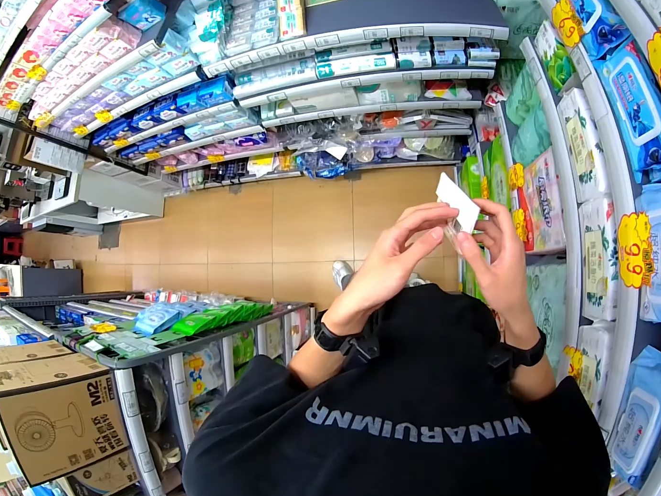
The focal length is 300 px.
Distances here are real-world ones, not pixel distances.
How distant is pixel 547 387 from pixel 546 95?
0.56 m

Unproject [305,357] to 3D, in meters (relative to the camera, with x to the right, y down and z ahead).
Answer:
(-0.036, 0.163, 0.417)

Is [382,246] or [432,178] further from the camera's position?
[432,178]

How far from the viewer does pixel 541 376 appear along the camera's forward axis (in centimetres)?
32.1

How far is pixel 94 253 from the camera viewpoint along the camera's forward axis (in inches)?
87.49

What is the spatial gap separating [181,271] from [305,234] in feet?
3.21

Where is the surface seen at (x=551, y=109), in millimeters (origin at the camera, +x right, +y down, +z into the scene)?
(463, -286, 435)

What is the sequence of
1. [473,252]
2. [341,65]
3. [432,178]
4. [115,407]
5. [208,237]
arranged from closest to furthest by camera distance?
[473,252] → [115,407] → [341,65] → [432,178] → [208,237]

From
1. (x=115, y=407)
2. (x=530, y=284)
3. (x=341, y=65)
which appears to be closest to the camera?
(x=115, y=407)

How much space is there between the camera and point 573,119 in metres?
0.37

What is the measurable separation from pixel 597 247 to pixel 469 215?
296 millimetres

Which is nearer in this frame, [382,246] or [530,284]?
[382,246]

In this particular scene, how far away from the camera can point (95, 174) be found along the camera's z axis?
1400mm

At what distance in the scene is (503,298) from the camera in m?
0.30

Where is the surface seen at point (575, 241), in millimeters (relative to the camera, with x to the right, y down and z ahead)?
(466, -12, 419)

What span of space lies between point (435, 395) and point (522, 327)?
14.1 centimetres

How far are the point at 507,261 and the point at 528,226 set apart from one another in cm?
52.2

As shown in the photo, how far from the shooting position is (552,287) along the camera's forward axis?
539mm

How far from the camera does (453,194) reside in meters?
0.36

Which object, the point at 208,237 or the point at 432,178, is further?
the point at 208,237

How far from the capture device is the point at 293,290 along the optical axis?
67.57 inches

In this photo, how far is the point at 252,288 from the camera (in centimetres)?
176.6

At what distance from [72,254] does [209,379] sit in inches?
106.18
